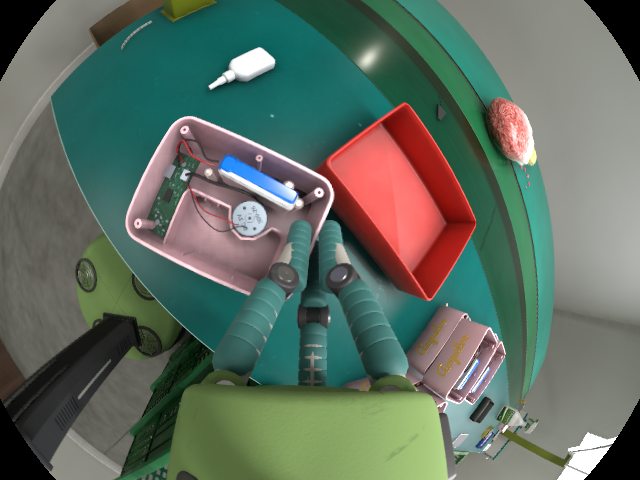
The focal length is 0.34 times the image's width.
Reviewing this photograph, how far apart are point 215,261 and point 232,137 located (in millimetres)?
88

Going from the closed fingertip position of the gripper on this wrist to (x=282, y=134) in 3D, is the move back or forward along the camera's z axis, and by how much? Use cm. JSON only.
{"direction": "forward", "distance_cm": 8.5}

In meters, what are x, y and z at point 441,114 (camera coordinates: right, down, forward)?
(0.215, -0.223, 0.294)

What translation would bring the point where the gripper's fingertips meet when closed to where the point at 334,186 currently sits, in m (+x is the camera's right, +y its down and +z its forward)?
(0.016, -0.051, 0.059)

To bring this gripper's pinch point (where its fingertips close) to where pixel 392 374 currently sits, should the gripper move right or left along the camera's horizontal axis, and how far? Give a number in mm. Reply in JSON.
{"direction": "right", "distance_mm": 24}

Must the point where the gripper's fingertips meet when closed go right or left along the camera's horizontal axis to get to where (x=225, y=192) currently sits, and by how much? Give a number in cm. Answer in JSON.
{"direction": "left", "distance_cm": 6.7}

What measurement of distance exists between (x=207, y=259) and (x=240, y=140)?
85mm

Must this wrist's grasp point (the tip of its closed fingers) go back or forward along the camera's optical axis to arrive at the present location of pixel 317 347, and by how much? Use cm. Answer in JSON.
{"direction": "back", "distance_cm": 3.5}

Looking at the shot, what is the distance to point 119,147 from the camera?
0.152 m

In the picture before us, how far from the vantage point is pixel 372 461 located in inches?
0.83

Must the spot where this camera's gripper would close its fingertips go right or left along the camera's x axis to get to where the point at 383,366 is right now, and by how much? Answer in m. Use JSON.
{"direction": "right", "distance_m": 0.022}

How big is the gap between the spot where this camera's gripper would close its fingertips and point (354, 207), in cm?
7.7

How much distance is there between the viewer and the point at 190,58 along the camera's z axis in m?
0.168

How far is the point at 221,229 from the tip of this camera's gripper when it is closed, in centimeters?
7.2

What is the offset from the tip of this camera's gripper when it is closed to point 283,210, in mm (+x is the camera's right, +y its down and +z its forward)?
(-22, -23, 14)

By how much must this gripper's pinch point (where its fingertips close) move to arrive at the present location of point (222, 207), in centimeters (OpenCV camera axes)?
(-6.8, -2.7, 1.5)

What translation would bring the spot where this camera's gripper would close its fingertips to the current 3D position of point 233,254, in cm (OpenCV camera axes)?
(-6.1, 0.8, 2.0)

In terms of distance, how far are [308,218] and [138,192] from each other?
0.119 meters

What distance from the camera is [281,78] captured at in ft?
0.688

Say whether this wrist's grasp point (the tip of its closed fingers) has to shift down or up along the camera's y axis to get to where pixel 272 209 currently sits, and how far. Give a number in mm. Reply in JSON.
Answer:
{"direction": "up", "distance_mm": 26}
